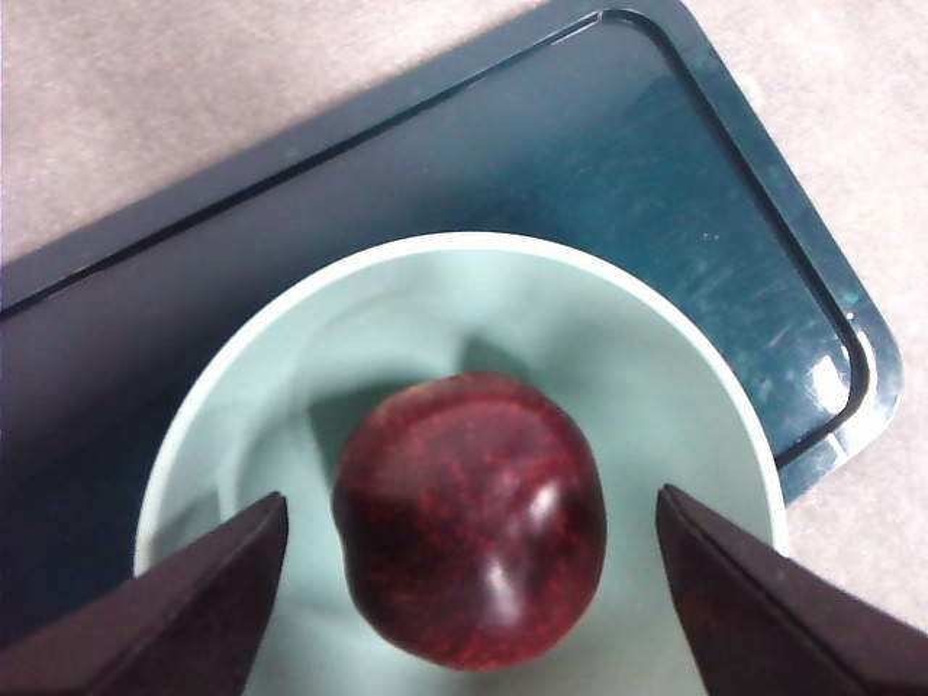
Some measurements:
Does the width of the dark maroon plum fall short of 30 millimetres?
No
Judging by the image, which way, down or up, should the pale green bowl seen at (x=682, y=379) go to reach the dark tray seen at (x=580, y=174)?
up
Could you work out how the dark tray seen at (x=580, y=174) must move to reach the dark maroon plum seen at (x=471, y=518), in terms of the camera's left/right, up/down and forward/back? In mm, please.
left 33; down 82; back 84
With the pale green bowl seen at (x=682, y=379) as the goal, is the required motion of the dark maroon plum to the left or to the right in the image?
right
